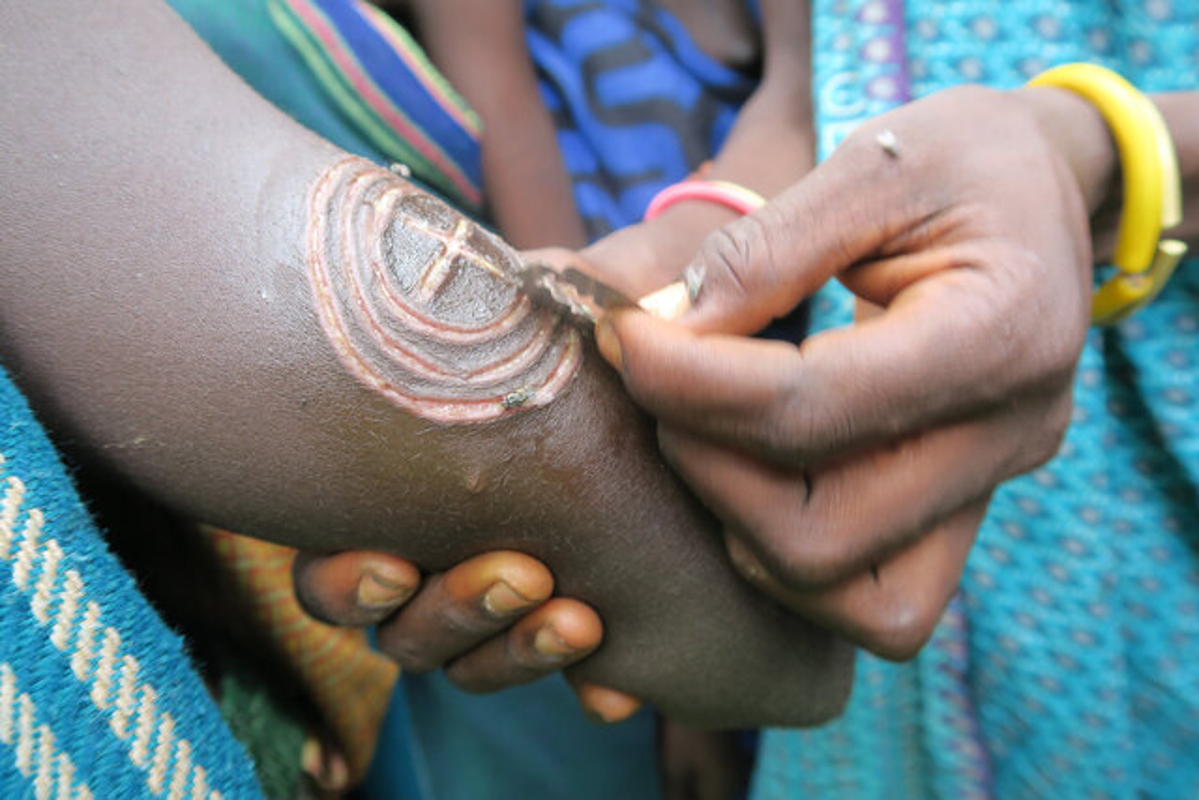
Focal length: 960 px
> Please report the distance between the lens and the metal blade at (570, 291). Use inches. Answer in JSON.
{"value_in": 8.1}
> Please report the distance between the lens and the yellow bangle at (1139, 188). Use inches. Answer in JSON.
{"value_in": 9.1}
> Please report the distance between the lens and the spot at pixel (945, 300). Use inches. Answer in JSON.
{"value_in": 7.2}
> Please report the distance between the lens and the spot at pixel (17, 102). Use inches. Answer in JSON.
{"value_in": 7.1}
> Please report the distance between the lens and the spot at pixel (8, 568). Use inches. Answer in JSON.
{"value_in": 6.0}
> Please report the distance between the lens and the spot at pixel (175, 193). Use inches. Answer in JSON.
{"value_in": 7.4}
